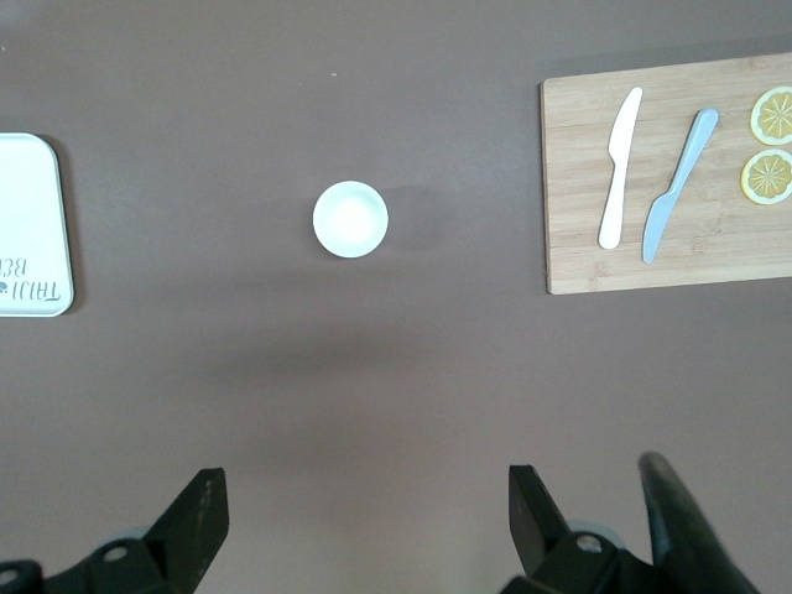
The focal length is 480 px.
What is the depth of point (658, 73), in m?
0.51
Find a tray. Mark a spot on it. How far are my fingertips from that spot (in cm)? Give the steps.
Where the fingertips would meet: at (367, 473), depth ≈ 16.4 cm
Tray: at (31, 224), depth ≈ 58.1 cm
Forward = object depth − fingertip depth = 58.1 − 16.4 = 41.7 cm
Right of the fingertips ≈ -43.9 cm
Down from the fingertips ≈ -15.1 cm
Total distance = √(forward² + right² + down²) = √(41.7² + (-43.9)² + (-15.1)²) = 62.4 cm
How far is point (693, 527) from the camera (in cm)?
10.1
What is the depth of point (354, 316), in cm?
58.4
